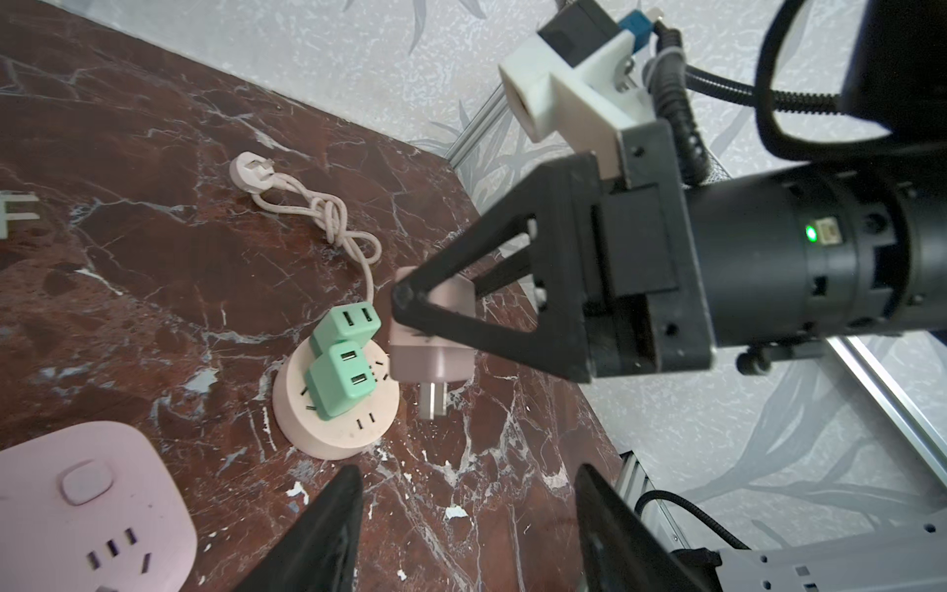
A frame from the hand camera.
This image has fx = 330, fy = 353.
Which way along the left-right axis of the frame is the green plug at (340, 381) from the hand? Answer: left
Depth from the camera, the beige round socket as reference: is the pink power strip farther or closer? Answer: closer
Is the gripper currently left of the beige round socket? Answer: no
